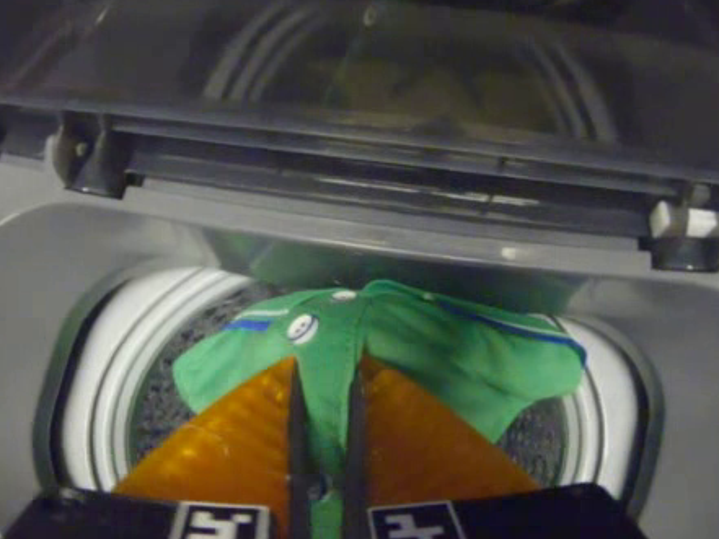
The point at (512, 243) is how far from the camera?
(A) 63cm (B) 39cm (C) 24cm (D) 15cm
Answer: (D) 15cm
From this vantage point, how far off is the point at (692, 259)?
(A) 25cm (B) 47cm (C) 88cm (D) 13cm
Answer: (D) 13cm
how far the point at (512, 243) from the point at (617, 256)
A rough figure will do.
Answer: 3cm.
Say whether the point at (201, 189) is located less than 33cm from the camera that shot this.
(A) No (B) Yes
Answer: (B) Yes
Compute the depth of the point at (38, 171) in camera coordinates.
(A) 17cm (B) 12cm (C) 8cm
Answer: (A) 17cm
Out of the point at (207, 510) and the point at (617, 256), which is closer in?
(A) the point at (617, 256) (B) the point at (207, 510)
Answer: (B) the point at (207, 510)
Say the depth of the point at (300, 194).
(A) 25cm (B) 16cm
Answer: (B) 16cm
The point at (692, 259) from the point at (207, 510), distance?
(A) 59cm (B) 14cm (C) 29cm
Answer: (B) 14cm
